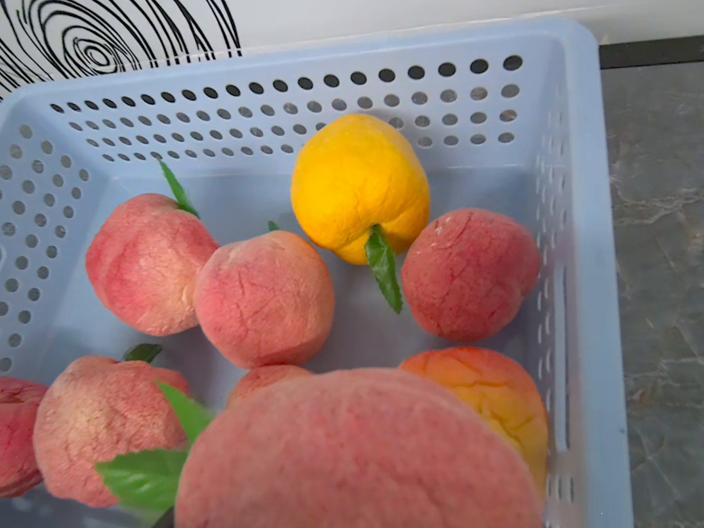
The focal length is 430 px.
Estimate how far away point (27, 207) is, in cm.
28.6
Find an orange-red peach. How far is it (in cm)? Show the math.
Location: (472, 258)
Edges: (416, 240), (519, 308)
Size in pixels = √((519 − 416)² + (308 − 240)²) = 123 px
Actual size ≈ 5.1 cm
Distance from the camera = focal length × actual size / size in pixels = 430 × 5.1 / 123 = 17.8 cm
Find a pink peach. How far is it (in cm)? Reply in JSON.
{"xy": [104, 413], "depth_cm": 19.7}
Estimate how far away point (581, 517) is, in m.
0.121
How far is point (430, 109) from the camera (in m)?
0.229
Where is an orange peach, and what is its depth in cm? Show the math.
Location: (151, 247)
Edges: (131, 326), (166, 197)
Size in pixels = √((166 − 131)² + (326 − 197)²) = 134 px
Actual size ≈ 6.7 cm
Distance from the camera = focal length × actual size / size in pixels = 430 × 6.7 / 134 = 21.5 cm
